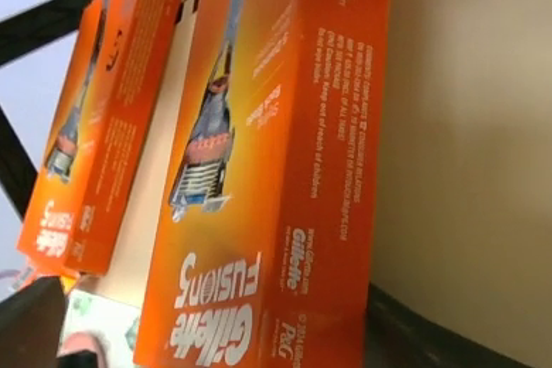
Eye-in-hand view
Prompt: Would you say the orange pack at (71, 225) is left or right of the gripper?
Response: Left.

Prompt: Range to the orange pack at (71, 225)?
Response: 29.3 cm.

